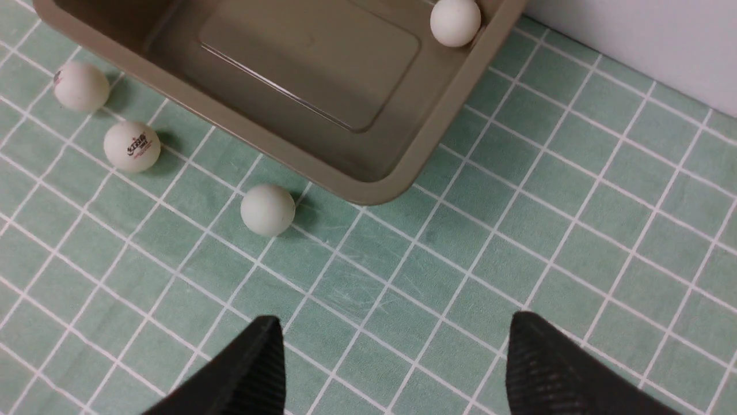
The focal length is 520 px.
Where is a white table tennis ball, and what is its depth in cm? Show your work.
Location: (267, 205)
Edges: (243, 197), (291, 221)
Size in pixels = √((291 − 243)² + (221 − 197)²) = 54 px
Actual size ≈ 3.9 cm
Depth = focal length × actual size / size in pixels = 520 × 3.9 / 54 = 37.6 cm
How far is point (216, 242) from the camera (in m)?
0.41
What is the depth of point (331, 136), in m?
0.42
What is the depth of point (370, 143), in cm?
41.8
